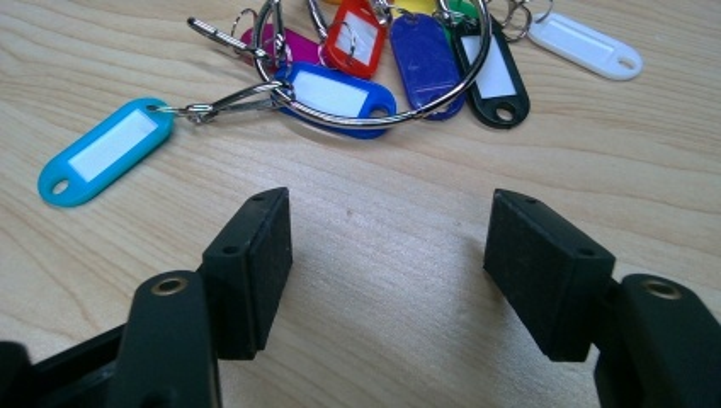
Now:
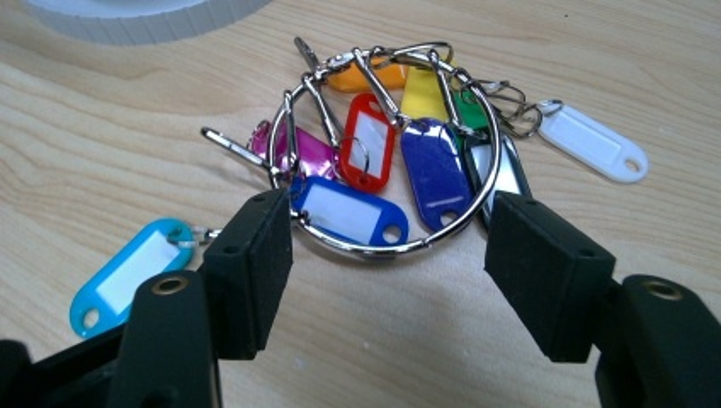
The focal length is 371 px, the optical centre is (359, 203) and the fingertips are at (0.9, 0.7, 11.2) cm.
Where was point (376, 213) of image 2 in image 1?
[363, 95]
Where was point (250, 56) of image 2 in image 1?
out of view
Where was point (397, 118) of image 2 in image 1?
[386, 13]
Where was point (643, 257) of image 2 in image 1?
[642, 143]
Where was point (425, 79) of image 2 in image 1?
out of view
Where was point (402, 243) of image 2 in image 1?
[388, 117]
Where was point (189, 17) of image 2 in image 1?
out of view
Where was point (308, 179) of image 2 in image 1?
[295, 66]
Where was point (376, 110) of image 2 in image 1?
[367, 14]
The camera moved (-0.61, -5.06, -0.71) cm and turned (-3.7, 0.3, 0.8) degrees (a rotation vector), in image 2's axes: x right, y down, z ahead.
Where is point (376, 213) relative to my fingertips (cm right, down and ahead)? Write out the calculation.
In image 1: (363, 95)
Lens distortion: small
With the camera's turn undone = (363, 95) rotated by (3.7, -0.3, -0.8) degrees = (359, 68)
Shift in y = 68 - 213 = -145 px
Pixels from centre = 68 - 203 = -135 px
Depth = (focal length * move down - pixels from centre * move ahead) / shift = (371 * (-5.06) - (-135) * (-0.71)) / (-145) = (-1877.26 - 95.85) / (-145) = -1973.11 / (-145) = 13.6 cm
Right of the camera = (x - centre x) * depth / focal length = (376 - 359) * 13.6 / 371 = 0.6 cm
Down from the camera = (y - centre y) * depth / focal length = (213 - 203) * 13.6 / 371 = 0.4 cm
Offset = (right, down, depth) - fingertips = (0.6, 0.4, 13.6) - (0.9, 0.7, 11.2) = (-0.3, -0.3, 2.4) cm
Is that point where the fingertips would close? no
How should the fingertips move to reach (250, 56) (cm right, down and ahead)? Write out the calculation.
In image 1: out of view, so can't triangulate
Estimated depth ≈ 17.9 cm
Right of the camera = (x - centre x) * depth / focal length = (250 - 359) * 17.9 / 371 = -5.3 cm
Down from the camera = (y - centre y) * depth / focal length = (56 - 203) * 17.9 / 371 = -7.1 cm
Offset = (right, down, depth) - fingertips = (-5.3, -7.1, 17.9) - (0.9, 0.7, 11.2) = (-6.2, -7.8, 6.7) cm
Is that point where the fingertips would close? no
